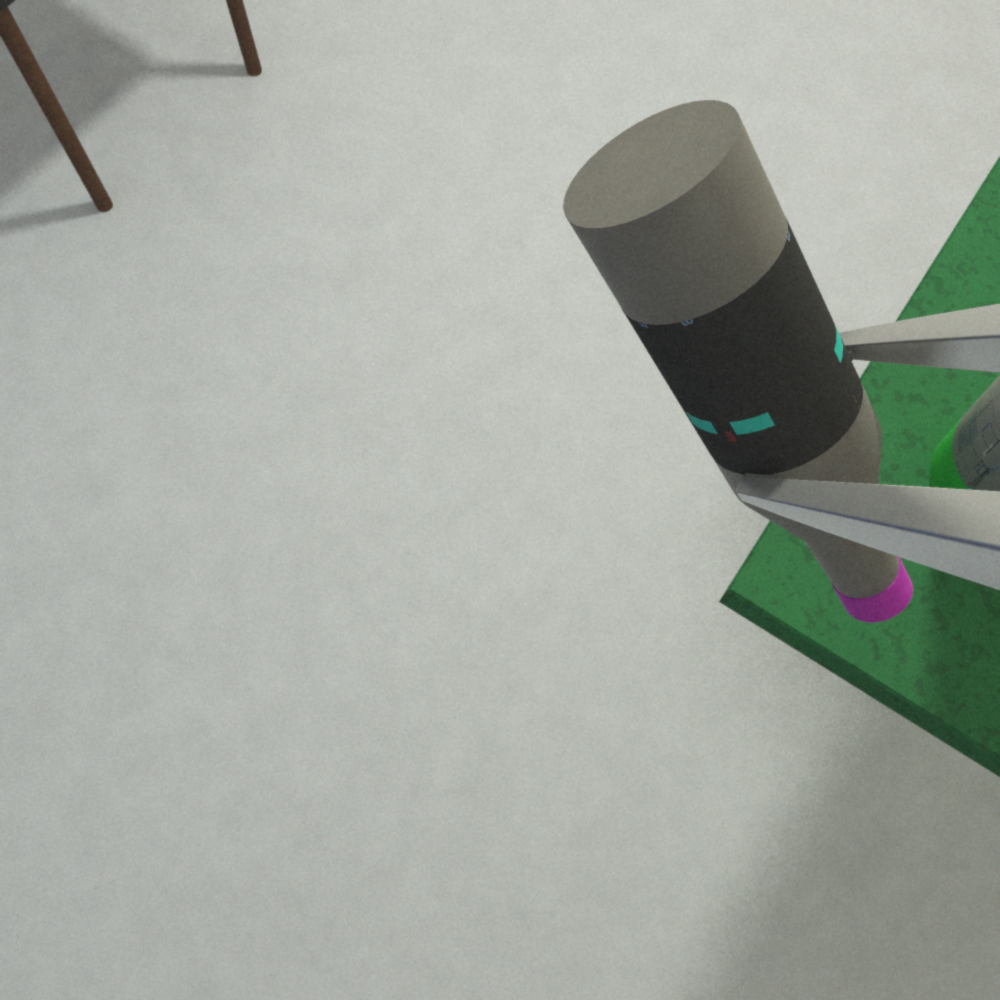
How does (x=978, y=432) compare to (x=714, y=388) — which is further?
(x=978, y=432)

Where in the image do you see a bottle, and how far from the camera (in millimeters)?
(736,321), 336 millimeters

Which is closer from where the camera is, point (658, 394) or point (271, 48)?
point (658, 394)

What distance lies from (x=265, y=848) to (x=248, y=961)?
14.1cm

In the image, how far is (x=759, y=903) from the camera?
4.673ft

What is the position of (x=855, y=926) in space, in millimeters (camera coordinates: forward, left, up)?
(1413, -470, -564)

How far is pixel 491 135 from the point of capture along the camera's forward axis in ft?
6.250

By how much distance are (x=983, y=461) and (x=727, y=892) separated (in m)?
0.944

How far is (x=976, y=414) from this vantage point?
26.22 inches

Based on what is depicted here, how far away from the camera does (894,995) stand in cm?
138.2

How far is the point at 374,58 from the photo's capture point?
1972 mm

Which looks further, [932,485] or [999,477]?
[932,485]

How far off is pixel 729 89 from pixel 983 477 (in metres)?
1.474

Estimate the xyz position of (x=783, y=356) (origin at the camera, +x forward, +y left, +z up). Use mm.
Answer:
(348, -92, 47)

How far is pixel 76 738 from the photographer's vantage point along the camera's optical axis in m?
1.508

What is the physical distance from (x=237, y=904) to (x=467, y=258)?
1.063 meters

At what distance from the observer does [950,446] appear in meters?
0.703

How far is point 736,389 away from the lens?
35.4cm
